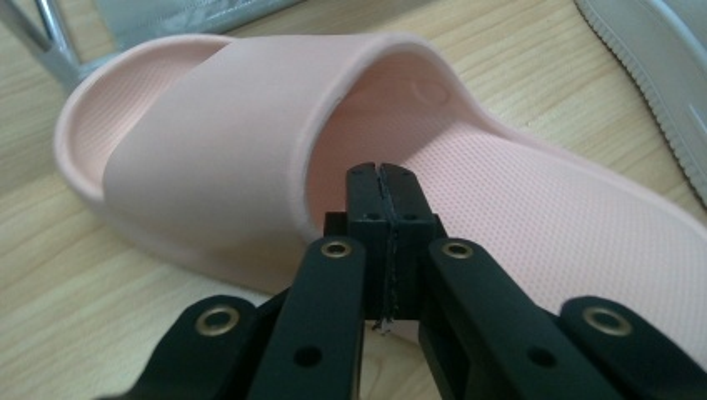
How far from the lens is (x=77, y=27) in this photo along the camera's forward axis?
0.217 meters

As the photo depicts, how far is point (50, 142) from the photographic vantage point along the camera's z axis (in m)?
0.181

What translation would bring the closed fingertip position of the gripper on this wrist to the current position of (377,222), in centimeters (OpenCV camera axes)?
(0.1, 1.0, -2.4)

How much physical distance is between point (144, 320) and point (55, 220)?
6.7cm

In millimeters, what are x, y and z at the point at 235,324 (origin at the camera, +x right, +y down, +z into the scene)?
(-20, 21, 60)

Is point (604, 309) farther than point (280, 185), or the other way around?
point (280, 185)

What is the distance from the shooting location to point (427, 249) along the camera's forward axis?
0.078 meters

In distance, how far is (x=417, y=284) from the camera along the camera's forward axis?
3.30 inches

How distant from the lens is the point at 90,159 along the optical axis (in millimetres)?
148

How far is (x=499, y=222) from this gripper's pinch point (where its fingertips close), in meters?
0.063

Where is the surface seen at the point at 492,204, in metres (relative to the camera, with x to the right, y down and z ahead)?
(0.055, 0.002, 0.144)

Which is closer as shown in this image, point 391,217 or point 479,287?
point 479,287

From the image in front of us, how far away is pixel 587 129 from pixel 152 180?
20.5 cm

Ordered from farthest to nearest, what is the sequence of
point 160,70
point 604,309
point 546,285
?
1. point 160,70
2. point 546,285
3. point 604,309

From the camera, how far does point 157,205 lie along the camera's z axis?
0.135 m

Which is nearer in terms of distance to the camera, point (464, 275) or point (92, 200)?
point (464, 275)

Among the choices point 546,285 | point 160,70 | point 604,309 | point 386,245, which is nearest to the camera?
point 604,309

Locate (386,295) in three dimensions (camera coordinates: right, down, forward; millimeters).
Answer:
(8, 23, 85)

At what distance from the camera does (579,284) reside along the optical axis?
0.127 metres

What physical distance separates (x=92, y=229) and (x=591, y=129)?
0.247m

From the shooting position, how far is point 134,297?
0.149m

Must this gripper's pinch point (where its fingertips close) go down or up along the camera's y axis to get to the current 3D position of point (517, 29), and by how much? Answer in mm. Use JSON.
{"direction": "up", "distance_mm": 99}

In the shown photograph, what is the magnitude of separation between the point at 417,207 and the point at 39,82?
0.229 m

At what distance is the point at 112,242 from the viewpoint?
0.521 ft

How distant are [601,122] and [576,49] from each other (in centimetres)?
5.4

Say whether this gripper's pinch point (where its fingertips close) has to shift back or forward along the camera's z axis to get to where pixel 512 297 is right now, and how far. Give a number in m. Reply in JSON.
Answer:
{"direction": "back", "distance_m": 0.045}
